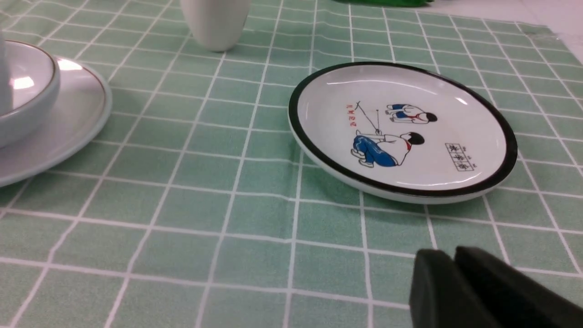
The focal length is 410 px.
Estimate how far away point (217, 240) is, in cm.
27.4
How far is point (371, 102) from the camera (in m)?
0.405
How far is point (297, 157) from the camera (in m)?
0.344
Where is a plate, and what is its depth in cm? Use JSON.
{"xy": [395, 128], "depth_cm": 37.7}
